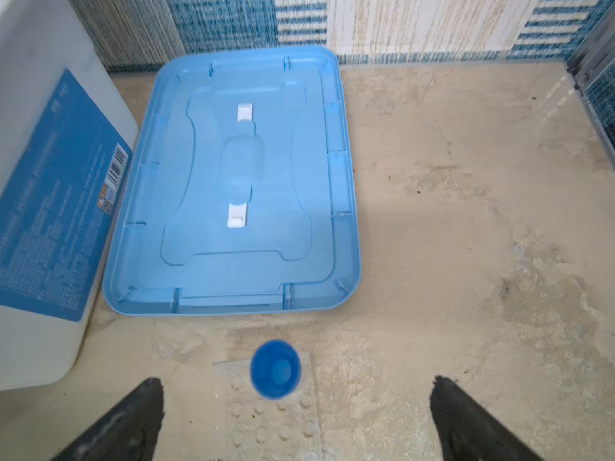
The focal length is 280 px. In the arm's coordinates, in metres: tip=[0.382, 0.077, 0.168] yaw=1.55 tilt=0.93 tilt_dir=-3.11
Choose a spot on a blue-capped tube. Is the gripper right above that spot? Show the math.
Blue-capped tube: pixel (274, 369)
Spot straight below the gripper: (309, 392)
Error right in the image ≈ -0.027 m
Error up in the image ≈ 0.016 m
Image right, in the arm's axes = (cos(yaw), sin(yaw)) = (cos(1.55), sin(1.55)) = (0.021, 1.000)
Image up, in the arm's axes = (-sin(yaw), cos(yaw)) = (-1.000, 0.021)
Move = error right · image right + error up · image up = -0.027 · (0.021, 1.000) + 0.016 · (-1.000, 0.021) = (-0.017, -0.027) m
Target = tip + move = (0.382, 0.077) + (-0.017, -0.027) = (0.365, 0.050) m
Length of the move = √((-0.017)² + (-0.027)²) = 0.032 m
Lined up (within 0.02 m)? 0.032 ≥ 0.02, so no
